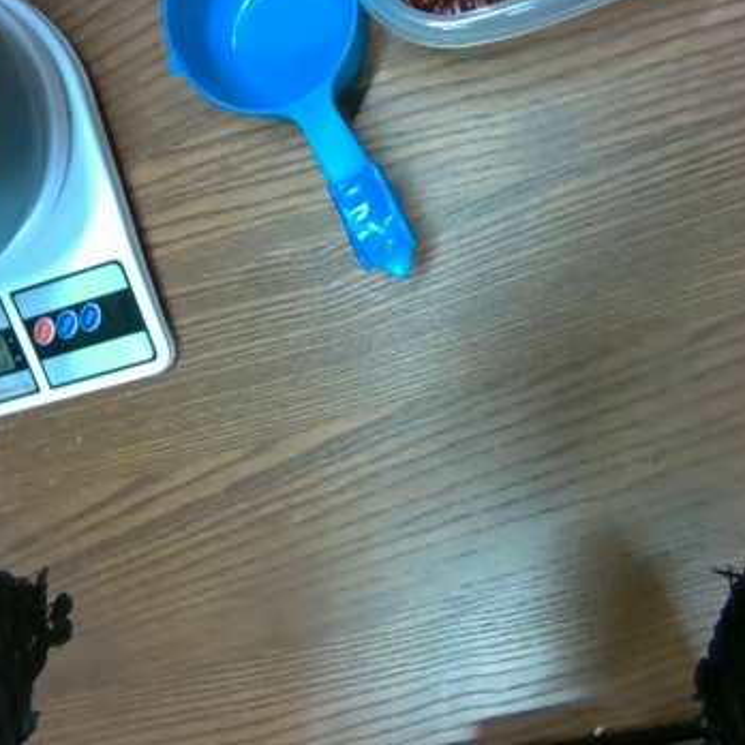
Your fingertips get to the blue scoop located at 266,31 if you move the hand 6.1 cm to the left, 7.6 cm up and 30.2 cm forward.
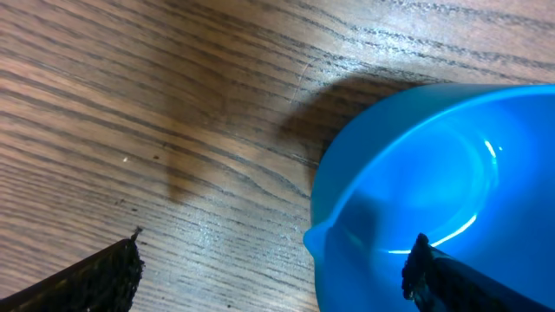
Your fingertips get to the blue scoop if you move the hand 6.1 cm to the right, 2.1 cm up and 2.2 cm forward.
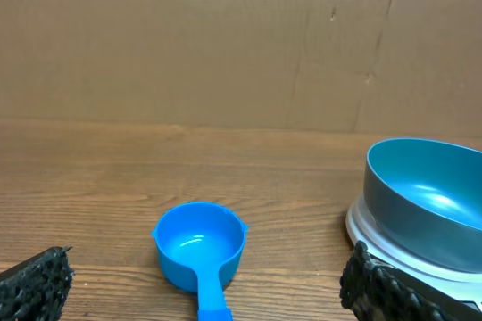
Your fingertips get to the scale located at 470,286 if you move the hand 23.5 cm to the right, 14.5 cm down and 11.4 cm forward.
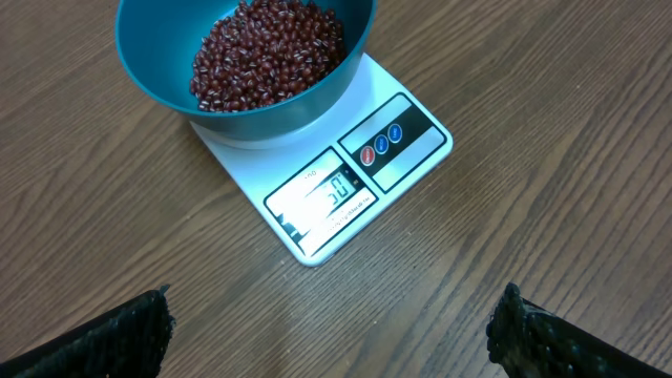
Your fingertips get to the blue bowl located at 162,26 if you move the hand 12.9 cm to the left, 7.1 cm up and 20.5 cm forward.
